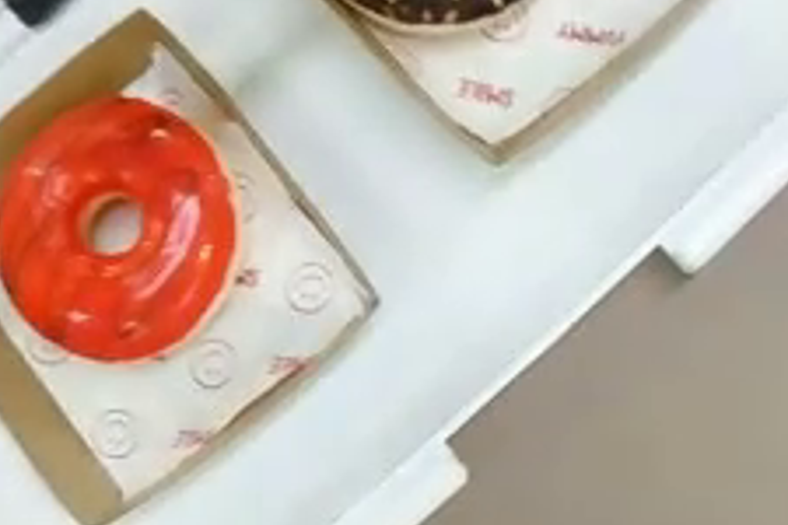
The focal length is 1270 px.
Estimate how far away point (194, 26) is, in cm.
46.2
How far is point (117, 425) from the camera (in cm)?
45.0
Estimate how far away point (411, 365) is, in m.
0.433
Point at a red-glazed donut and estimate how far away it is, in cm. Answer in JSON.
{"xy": [131, 302], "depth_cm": 43.5}
